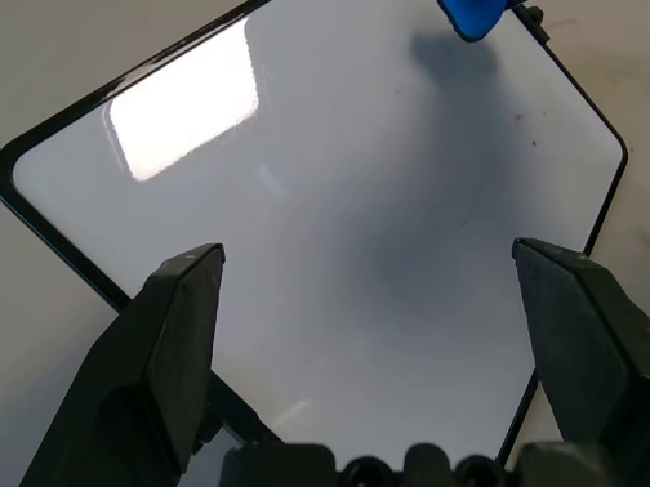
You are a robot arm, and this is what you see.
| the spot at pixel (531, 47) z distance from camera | 299 millimeters |
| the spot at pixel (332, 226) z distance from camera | 203 millimeters |
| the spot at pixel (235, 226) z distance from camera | 185 millimeters |
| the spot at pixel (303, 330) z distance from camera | 184 millimeters |
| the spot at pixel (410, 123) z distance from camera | 238 millimeters |
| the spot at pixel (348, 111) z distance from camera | 225 millimeters |
